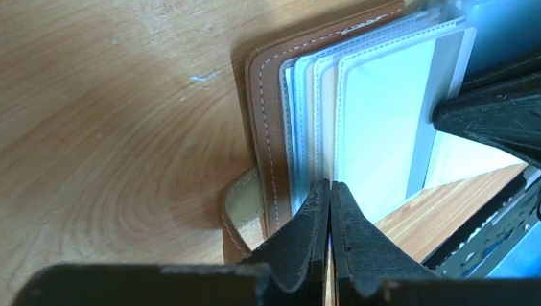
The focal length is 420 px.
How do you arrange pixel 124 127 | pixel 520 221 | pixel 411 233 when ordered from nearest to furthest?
1. pixel 124 127
2. pixel 411 233
3. pixel 520 221

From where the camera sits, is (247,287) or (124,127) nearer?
(247,287)

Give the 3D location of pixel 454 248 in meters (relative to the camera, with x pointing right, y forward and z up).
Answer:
(0.147, 0.316, -0.077)

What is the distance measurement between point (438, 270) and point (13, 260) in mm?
291

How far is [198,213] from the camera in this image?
0.430 feet

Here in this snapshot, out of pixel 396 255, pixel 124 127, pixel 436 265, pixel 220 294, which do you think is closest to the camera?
pixel 220 294

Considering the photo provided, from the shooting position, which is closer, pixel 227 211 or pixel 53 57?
pixel 53 57

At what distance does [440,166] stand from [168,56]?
13.7 cm

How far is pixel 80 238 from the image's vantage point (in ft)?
0.37

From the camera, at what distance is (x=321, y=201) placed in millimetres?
118

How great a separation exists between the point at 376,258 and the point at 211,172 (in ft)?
0.20

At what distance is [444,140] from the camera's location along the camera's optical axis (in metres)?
0.17

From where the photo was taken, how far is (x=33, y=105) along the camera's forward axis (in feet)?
0.29

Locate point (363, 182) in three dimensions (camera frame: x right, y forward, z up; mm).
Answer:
(37, 160, -12)

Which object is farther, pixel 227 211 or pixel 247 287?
pixel 227 211

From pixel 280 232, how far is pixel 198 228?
0.147ft

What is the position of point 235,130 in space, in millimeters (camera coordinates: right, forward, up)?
(-10, 122, 6)

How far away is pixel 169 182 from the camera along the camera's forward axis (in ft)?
0.39

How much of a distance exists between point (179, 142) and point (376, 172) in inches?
3.22

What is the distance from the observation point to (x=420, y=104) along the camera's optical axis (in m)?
0.15

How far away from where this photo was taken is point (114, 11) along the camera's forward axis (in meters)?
0.09

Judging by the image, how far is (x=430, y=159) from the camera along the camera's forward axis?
0.18 metres

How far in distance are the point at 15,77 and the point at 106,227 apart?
45 millimetres
